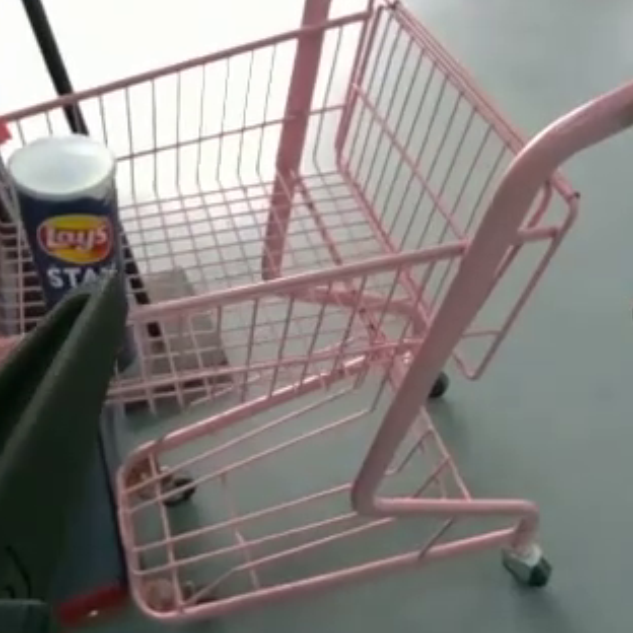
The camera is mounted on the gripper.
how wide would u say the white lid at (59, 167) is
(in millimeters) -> Something like 66 millimeters.
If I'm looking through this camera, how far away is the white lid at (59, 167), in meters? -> It's roughly 0.437 meters from the lens.
